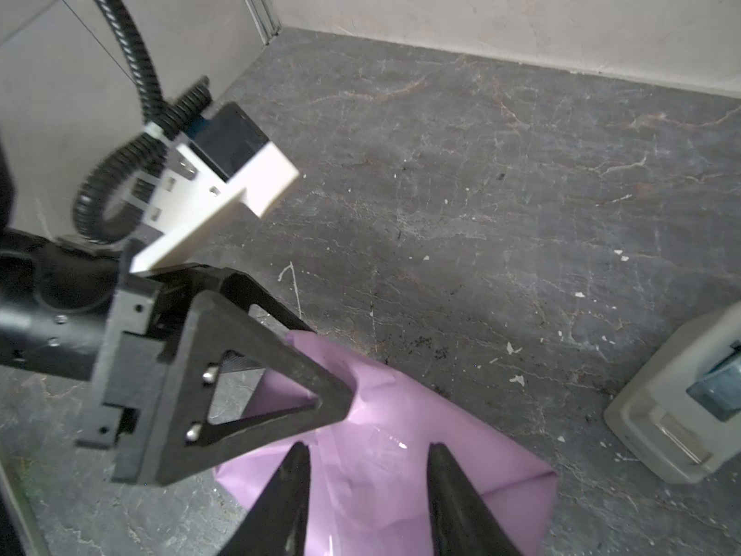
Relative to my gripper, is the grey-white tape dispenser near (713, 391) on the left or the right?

right

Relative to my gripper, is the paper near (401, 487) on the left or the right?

right

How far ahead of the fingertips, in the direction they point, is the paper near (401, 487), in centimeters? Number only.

1.5

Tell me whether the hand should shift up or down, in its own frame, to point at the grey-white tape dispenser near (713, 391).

down

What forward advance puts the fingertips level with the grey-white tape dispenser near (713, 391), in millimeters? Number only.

77

